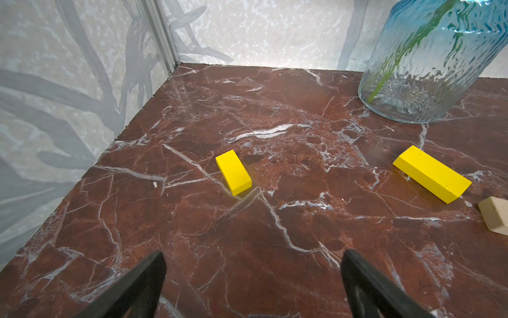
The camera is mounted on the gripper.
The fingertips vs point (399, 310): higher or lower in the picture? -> higher
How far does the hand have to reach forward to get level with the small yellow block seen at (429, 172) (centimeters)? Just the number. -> 10.3
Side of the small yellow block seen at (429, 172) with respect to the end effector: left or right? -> right
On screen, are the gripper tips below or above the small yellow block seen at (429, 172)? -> below
